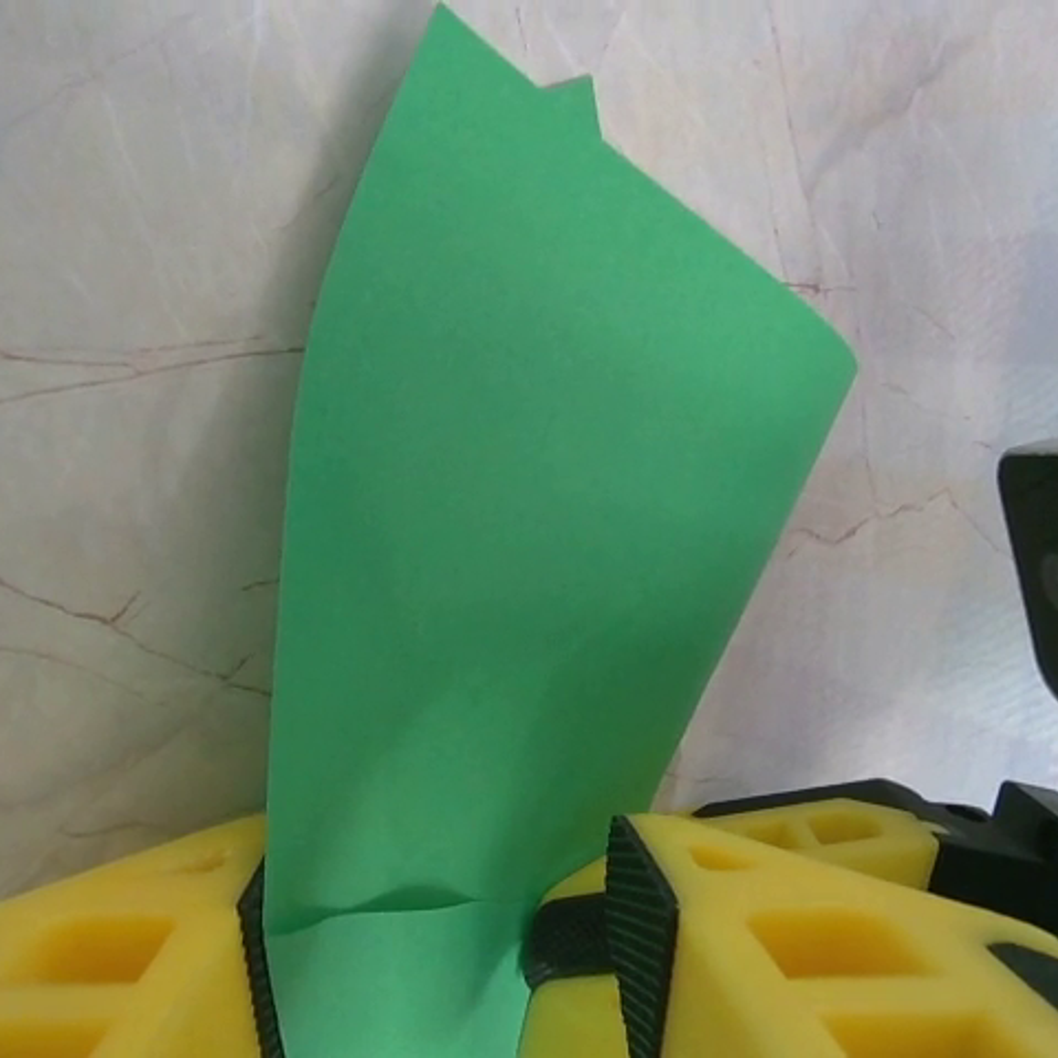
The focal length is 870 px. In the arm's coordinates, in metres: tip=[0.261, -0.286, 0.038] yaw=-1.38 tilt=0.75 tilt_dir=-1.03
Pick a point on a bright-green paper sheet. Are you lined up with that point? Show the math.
Bright-green paper sheet: at (567, 406)
Where the gripper would land if it went straight down: (390, 815)
Error right in the picture ≈ 0.025 m
Error up in the picture ≈ 0.046 m
Picture right, in the arm's axes = (cos(yaw), sin(yaw)) = (cos(-1.38), sin(-1.38)) = (0.190, -0.982)
Picture up, in the arm's axes = (-sin(yaw), cos(yaw)) = (0.982, 0.190)
Move = error right × picture right + error up × picture up = 0.025 × (0.190, -0.982) + 0.046 × (0.982, 0.190) = (0.050, -0.016) m
Target = tip + move = (0.261, -0.286) + (0.050, -0.016) = (0.311, -0.302) m
Length of the move = √(0.050² + (-0.016)²) = 0.052 m
Lined up (within 0.02 m)? 0.052 ≥ 0.02, so no
